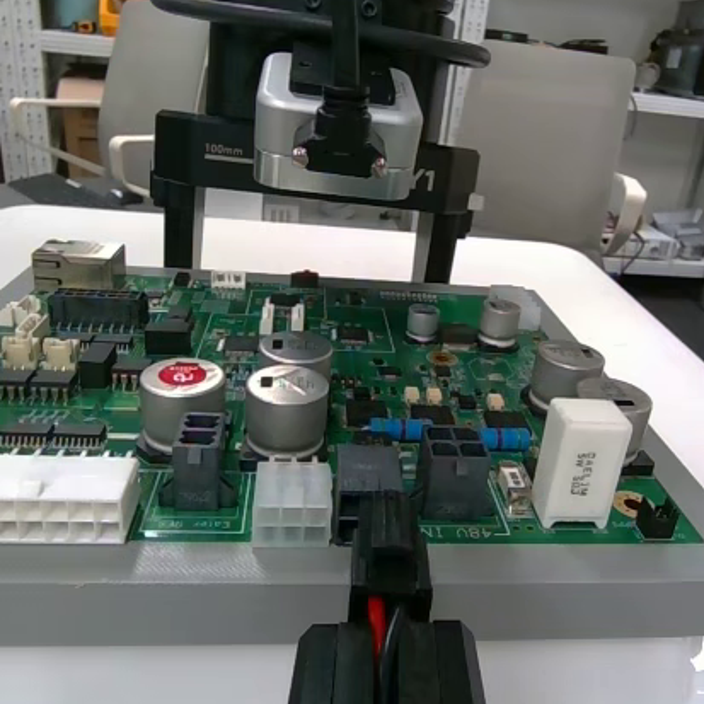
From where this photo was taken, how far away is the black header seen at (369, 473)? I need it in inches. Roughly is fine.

5

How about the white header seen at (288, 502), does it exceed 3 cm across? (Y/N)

N

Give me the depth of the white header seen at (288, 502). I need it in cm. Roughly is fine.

12

